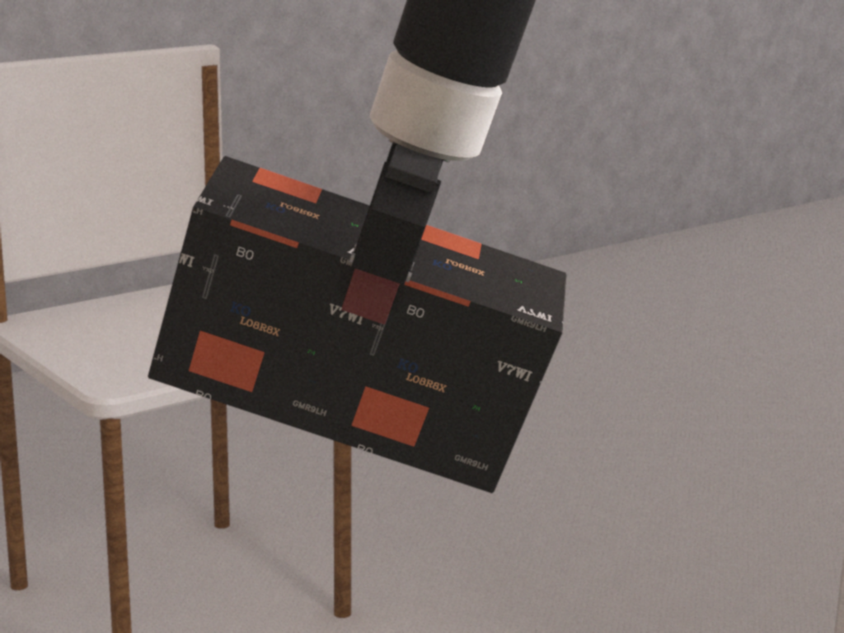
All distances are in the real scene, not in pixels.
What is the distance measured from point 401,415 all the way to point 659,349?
2.878m

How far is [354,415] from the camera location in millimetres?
746

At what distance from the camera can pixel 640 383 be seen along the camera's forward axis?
334.8 cm

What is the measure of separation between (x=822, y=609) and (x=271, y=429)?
119.1 cm

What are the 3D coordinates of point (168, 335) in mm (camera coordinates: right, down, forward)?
(-125, 9, 736)

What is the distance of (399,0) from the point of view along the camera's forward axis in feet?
12.198

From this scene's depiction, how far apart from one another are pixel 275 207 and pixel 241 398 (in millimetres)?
99

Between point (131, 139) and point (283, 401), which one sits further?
point (131, 139)

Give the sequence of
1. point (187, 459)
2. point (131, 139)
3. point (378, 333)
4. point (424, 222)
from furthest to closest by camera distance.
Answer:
point (187, 459)
point (131, 139)
point (378, 333)
point (424, 222)

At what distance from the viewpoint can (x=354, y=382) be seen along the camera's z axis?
737 mm

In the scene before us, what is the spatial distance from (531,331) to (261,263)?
0.133 m

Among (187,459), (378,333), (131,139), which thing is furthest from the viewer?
(187,459)

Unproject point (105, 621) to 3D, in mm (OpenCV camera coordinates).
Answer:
(-496, 479, 2332)

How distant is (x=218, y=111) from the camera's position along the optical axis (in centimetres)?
240.9

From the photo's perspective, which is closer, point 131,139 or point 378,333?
point 378,333

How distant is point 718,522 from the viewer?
8.839 feet

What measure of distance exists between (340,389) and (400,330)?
0.047 meters

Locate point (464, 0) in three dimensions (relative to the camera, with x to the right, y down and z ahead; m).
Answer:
(0.019, -0.142, 0.667)

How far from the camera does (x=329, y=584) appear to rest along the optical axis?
8.055ft

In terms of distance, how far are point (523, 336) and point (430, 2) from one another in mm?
163

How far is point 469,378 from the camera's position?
0.728m

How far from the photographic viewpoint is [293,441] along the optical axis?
9.874 feet

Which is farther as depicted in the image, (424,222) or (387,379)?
(387,379)
